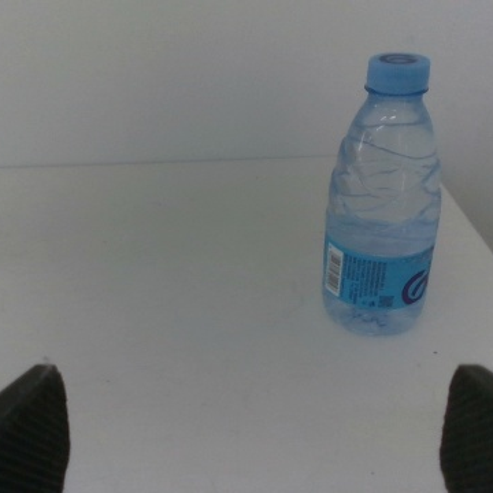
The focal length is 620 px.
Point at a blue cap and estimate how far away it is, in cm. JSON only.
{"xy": [397, 73], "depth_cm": 31.0}
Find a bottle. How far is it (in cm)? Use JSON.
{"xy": [385, 199], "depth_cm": 34.4}
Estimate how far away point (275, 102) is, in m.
0.606
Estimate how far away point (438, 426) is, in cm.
33.2
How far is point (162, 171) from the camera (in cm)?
62.8
